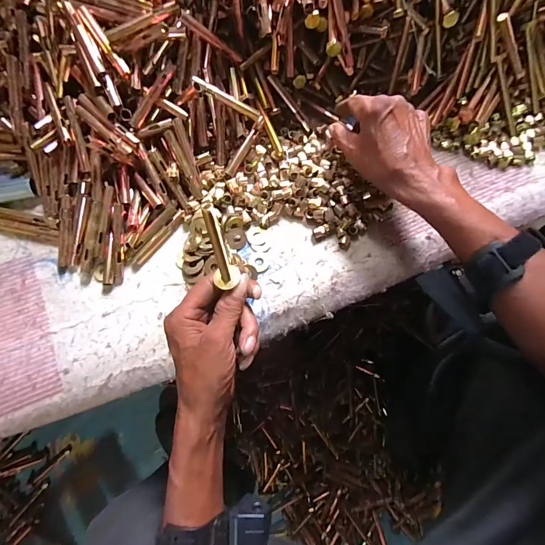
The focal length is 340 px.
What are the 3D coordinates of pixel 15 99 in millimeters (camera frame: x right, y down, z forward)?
(-306, -206, 409)

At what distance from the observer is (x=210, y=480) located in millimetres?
299

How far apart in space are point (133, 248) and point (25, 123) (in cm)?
19.6

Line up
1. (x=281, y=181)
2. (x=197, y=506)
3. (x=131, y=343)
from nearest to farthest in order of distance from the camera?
1. (x=197, y=506)
2. (x=131, y=343)
3. (x=281, y=181)

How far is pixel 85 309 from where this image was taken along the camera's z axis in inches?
15.69

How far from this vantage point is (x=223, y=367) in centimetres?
28.7

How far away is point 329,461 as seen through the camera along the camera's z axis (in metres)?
0.735

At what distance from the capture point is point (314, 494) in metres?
0.733

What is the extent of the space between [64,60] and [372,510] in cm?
93.8

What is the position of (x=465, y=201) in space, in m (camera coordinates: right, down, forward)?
(0.181, -0.067, 0.324)

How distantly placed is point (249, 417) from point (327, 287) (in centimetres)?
47.2

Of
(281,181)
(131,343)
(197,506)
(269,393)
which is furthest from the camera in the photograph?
(269,393)

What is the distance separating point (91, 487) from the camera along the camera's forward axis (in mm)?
785

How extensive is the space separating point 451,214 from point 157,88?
13.44 inches

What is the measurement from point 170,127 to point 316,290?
0.254 metres

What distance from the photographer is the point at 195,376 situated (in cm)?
28.4

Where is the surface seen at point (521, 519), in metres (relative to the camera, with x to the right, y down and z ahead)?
(0.233, 0.232, 0.322)

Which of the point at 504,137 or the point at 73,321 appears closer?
the point at 73,321

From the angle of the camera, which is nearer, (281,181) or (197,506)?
(197,506)

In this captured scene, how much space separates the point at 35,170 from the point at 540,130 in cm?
63.5

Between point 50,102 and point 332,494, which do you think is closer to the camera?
point 50,102

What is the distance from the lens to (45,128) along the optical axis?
16.12 inches

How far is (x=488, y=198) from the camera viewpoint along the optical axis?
0.416 metres
